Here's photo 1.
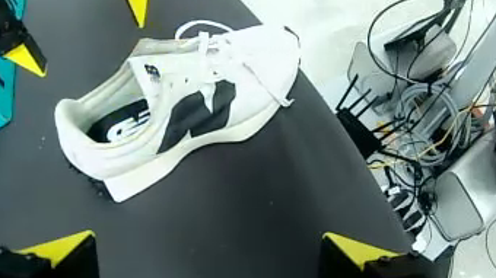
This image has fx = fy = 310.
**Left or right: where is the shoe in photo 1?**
Left

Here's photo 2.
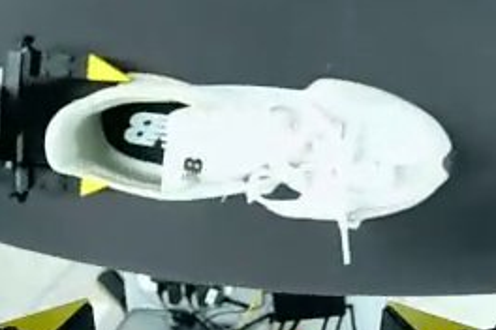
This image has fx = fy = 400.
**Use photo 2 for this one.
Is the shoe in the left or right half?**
Right

